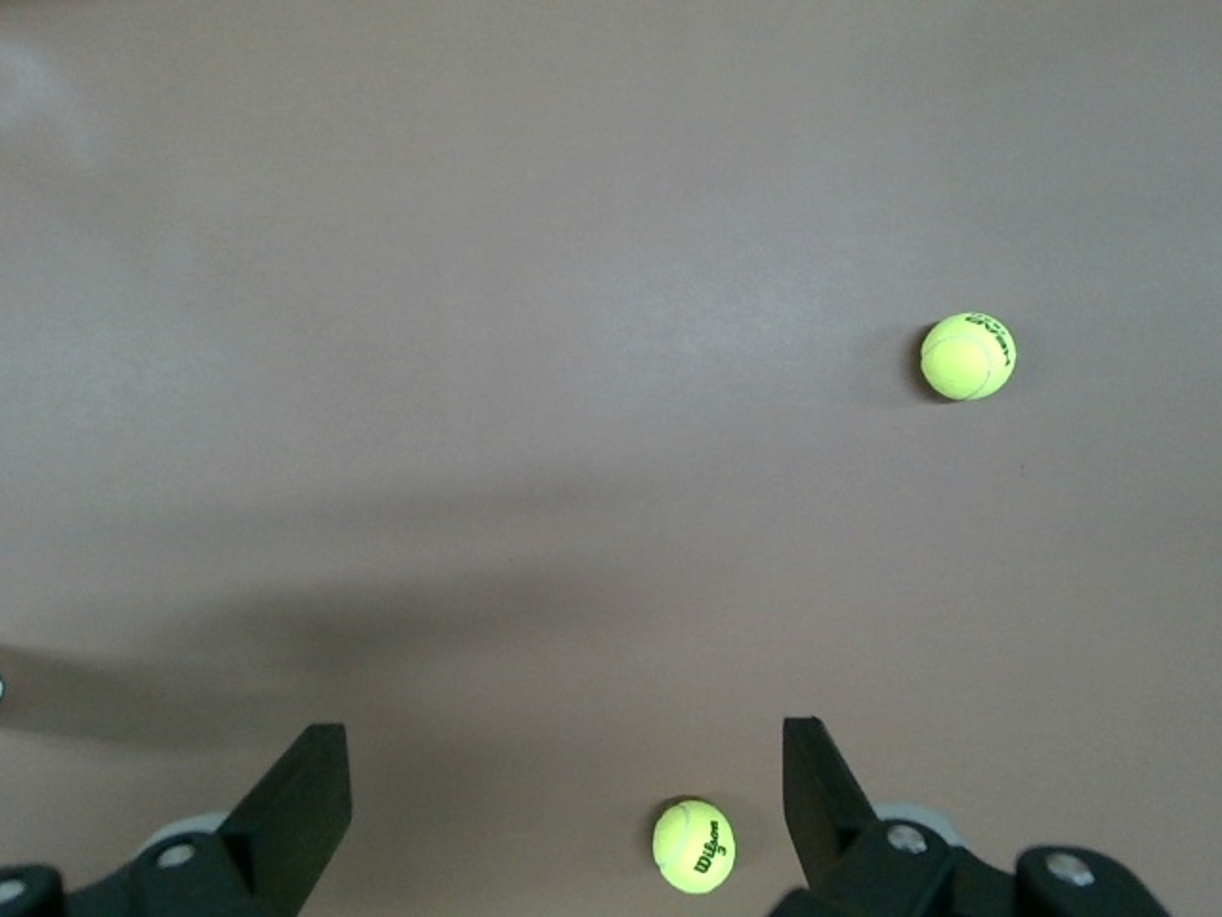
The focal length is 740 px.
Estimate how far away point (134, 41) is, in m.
0.57
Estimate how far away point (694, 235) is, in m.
0.59
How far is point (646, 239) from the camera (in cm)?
59.4
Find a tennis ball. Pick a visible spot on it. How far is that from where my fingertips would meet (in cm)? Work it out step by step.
Where the fingertips would meet: at (567, 730), depth ≈ 16.4 cm
Tennis ball: at (969, 352), depth ≈ 55.0 cm
Ahead = object depth − fingertip depth = 55.0 − 16.4 = 38.6 cm
Right of the fingertips ≈ 27.5 cm
Down from the fingertips ≈ -14.1 cm
Total distance = √(ahead² + right² + down²) = √(38.6² + 27.5² + (-14.1)²) = 49.4 cm
